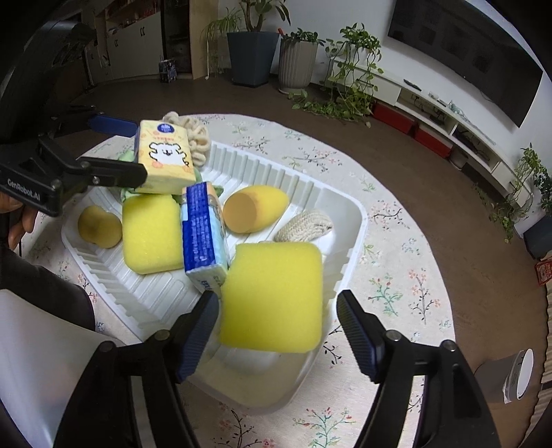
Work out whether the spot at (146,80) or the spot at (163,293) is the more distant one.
The spot at (146,80)
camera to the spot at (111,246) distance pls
16.8 cm
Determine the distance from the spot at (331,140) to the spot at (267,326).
120.1 cm
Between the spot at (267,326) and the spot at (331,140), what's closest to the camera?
The spot at (267,326)
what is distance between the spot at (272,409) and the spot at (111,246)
20.3 cm
